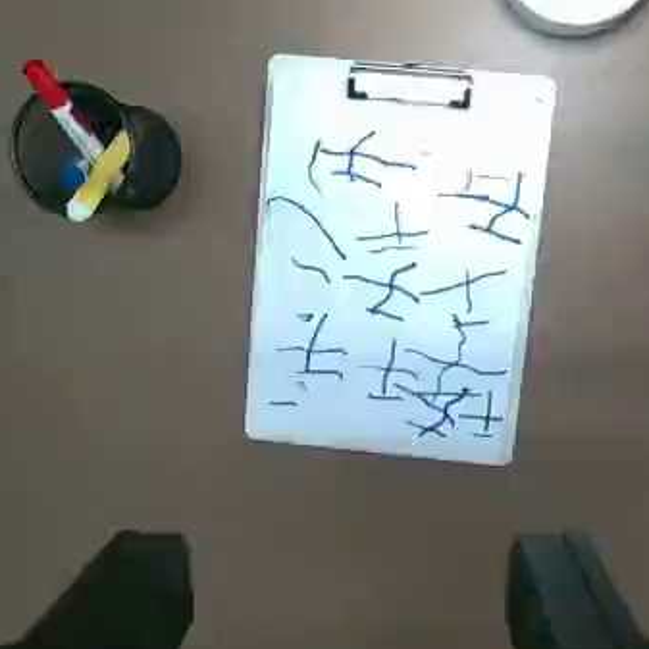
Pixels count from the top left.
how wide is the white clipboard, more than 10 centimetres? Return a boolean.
true
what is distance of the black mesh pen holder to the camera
52.4 centimetres
